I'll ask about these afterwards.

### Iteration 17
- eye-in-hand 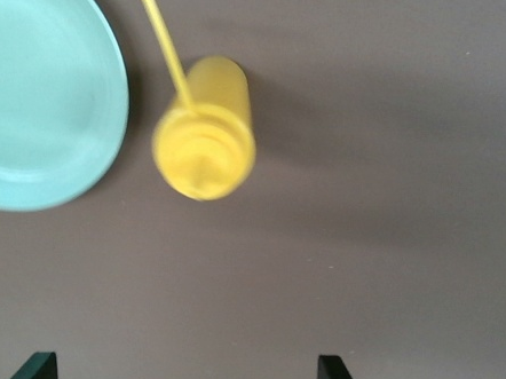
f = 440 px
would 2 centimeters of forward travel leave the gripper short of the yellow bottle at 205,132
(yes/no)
yes

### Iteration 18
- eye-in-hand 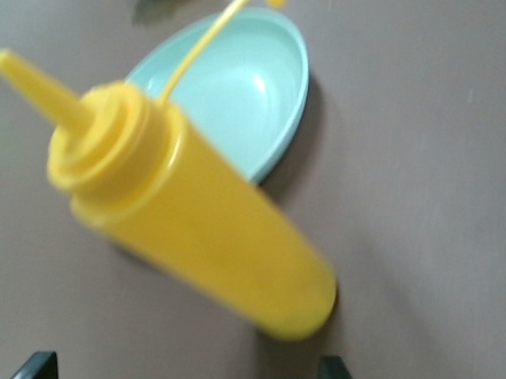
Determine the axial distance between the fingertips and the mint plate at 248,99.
Looks like 17.6 centimeters.

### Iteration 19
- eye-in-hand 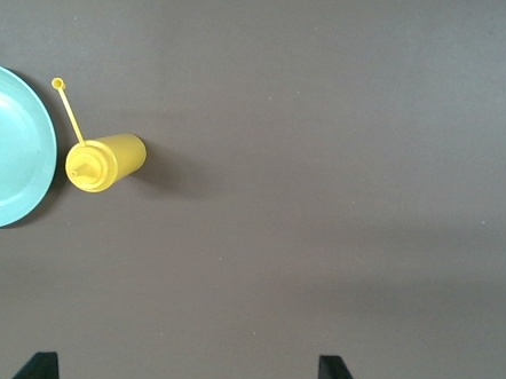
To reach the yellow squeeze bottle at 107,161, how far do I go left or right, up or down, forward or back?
Shift 9.0 centimeters left, 6.9 centimeters up and 24.4 centimeters forward.
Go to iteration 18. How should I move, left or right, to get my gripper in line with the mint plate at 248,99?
Going by the photo, right.
